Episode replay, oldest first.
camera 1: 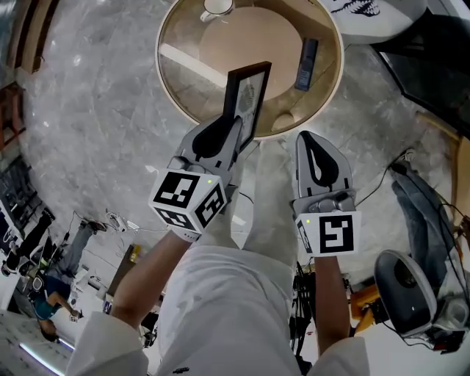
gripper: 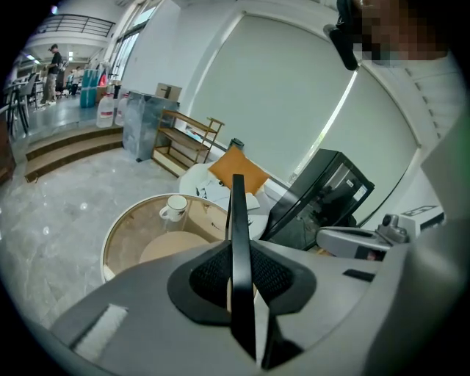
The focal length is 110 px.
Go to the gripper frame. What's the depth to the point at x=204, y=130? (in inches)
38
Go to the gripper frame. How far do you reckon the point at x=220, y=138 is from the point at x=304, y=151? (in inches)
43
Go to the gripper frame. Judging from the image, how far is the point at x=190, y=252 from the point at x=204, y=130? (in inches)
43
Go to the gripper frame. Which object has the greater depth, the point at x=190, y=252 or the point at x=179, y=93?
point at x=179, y=93
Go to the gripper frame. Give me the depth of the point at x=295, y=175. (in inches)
53
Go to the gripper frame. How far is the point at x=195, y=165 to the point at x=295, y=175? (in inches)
48
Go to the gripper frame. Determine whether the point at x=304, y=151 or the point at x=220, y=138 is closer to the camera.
point at x=304, y=151
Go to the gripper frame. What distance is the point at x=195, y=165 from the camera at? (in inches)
41
